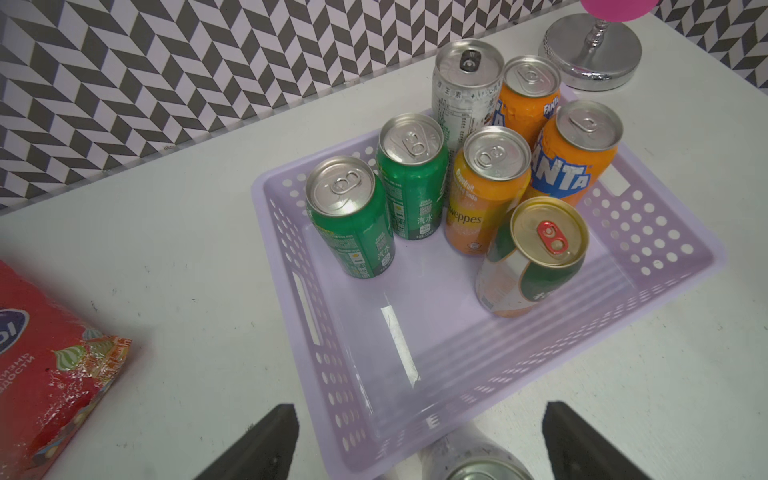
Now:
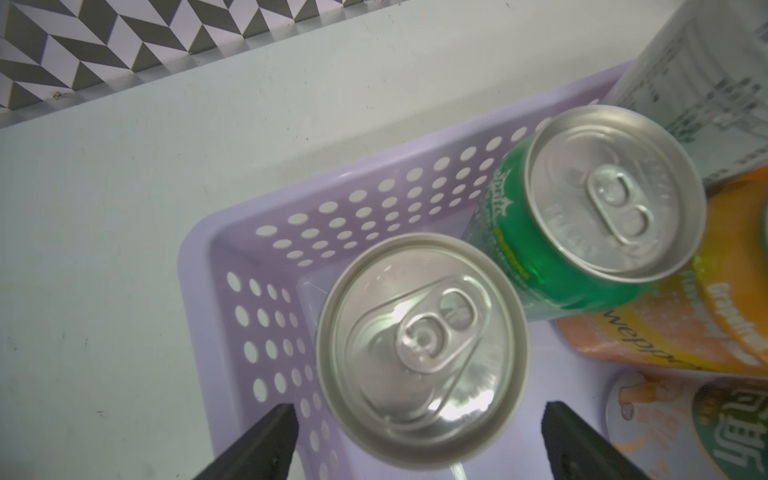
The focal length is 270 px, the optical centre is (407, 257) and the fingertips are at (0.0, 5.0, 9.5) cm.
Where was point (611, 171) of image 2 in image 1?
[411, 134]
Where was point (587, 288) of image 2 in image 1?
[404, 170]
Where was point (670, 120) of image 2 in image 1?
[438, 116]
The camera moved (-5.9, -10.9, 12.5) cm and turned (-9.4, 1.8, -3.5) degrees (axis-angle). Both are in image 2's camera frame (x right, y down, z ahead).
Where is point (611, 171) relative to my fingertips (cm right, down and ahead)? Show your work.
Same point in image 1: (411, 134)
Lens distortion: small
Without the rotation = (411, 134) rotated by (9.4, -1.8, 3.5) degrees = (412, 76)
Shift in x = 412 - 611 = -199 px
Pixels from centre = 412 - 407 = 5 px
Depth = (focal length * move right - pixels from centre * move ahead) / shift = (270 * (-5.9) - 5 * 12.5) / (-199) = (-1593 - 62.5) / (-199) = -1655.5 / (-199) = 8.3 cm
Right of the camera ≈ 6.2 cm
Down from the camera ≈ -2.5 cm
From the fingertips = (right, down, depth) - fingertips = (6.2, -2.5, 8.3) - (0.0, 5.0, 9.5) = (6.2, -7.5, -1.2) cm
Would closing now pinch that exact spot? no
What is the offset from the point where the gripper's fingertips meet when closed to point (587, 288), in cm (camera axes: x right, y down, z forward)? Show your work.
Same point in image 1: (404, 170)
Lens distortion: small
Without the rotation = (404, 170) rotated by (9.4, -1.8, 3.5) degrees = (402, 118)
Shift in x = 402 - 587 = -185 px
Pixels from centre = 402 - 407 = -5 px
Depth = (focal length * move right - pixels from centre * move ahead) / shift = (270 * (-5.9) - (-5) * 12.5) / (-185) = (-1593 - (-62.5)) / (-185) = -1530.5 / (-185) = 8.3 cm
Right of the camera ≈ 5.5 cm
Down from the camera ≈ 0.8 cm
From the fingertips = (right, down, depth) - fingertips = (5.5, 0.8, 8.3) - (0.0, 5.0, 9.5) = (5.5, -4.2, -1.2) cm
Would closing now pinch that exact spot? no
